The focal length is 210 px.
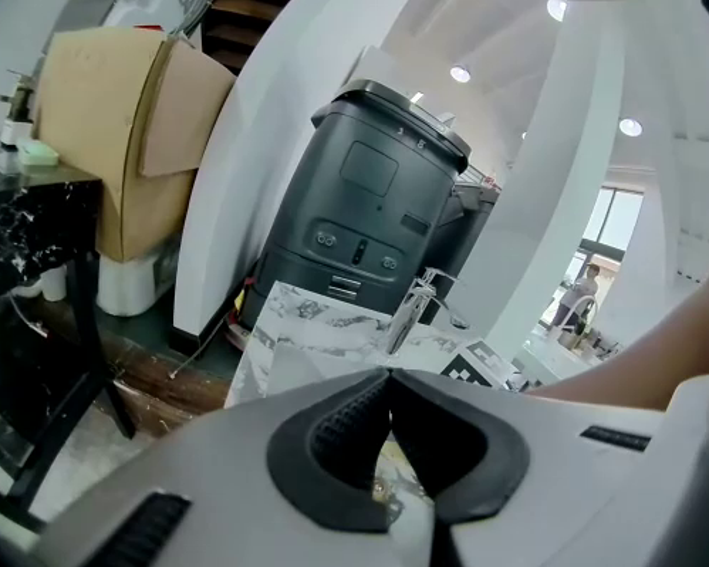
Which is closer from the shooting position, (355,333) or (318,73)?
(355,333)

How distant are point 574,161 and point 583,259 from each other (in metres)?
5.695

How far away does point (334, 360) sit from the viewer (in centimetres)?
32.9

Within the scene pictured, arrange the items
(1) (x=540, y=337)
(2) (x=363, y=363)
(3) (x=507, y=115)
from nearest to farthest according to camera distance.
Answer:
(2) (x=363, y=363)
(1) (x=540, y=337)
(3) (x=507, y=115)

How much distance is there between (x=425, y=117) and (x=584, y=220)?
585 mm

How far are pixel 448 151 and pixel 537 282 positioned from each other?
1.665 feet

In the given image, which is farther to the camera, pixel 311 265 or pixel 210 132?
pixel 311 265

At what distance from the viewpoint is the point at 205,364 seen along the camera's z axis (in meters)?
0.679

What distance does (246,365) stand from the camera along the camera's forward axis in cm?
19.8

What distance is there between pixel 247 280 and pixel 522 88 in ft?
21.234

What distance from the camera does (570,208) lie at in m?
0.390

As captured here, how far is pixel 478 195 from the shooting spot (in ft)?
2.793

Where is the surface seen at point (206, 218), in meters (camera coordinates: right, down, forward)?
(-0.402, -0.166, 0.518)

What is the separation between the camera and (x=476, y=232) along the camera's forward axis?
861 mm

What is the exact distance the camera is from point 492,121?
11.738ft

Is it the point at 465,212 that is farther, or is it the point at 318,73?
the point at 465,212

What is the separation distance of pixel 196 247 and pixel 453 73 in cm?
578.0

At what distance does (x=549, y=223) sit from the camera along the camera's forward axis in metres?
0.403

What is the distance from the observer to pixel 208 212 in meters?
0.512

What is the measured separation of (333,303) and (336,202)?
0.361 metres

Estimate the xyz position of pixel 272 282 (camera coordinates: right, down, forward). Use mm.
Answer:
(-274, -3, 706)

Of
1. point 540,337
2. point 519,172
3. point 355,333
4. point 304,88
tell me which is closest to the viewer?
point 355,333

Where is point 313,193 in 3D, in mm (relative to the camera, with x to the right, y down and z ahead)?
(-128, -266, 613)
